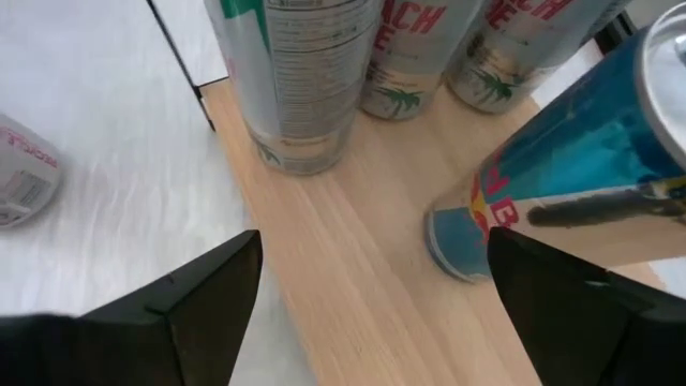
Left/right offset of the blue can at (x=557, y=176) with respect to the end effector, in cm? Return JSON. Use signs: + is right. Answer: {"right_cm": 5.3}
